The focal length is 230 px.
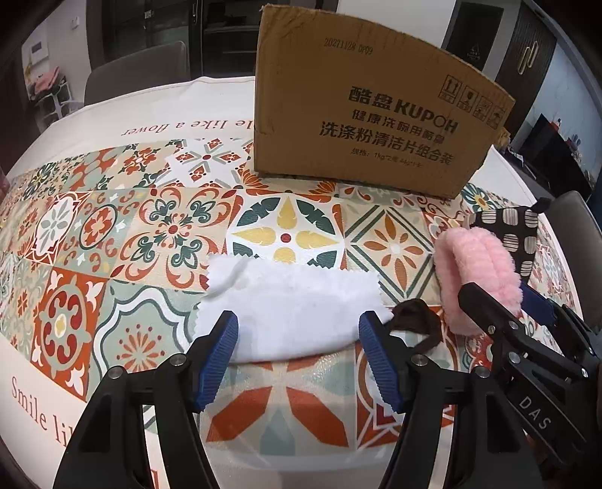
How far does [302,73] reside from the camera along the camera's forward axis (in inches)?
4.78

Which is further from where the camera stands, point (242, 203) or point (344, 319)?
point (242, 203)

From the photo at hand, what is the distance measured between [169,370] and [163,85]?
2.114ft

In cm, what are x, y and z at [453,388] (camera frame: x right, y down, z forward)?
(5.6, 4.8, 6.0)

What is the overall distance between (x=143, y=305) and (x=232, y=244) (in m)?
0.080

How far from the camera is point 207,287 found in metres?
0.145

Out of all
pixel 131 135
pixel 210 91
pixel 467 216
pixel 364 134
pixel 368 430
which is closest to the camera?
pixel 368 430

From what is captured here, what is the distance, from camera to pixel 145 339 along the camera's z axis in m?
0.120

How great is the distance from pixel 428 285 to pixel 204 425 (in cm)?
19.0

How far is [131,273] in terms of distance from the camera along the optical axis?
0.141m

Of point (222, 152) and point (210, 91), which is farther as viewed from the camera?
point (210, 91)

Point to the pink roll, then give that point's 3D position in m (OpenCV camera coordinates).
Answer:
(477,271), at (0.122, 0.011, 0.123)

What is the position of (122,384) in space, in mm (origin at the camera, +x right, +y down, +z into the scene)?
(-62, 45, 54)

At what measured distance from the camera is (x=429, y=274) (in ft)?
0.568

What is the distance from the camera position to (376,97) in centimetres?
13.5

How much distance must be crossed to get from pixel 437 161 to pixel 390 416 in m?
0.220

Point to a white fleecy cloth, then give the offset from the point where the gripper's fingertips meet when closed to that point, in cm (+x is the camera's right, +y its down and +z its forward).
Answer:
(290, 309), offset (-0.5, -0.1, 1.4)

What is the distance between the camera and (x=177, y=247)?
0.159 meters

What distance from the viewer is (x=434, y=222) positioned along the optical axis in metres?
0.207
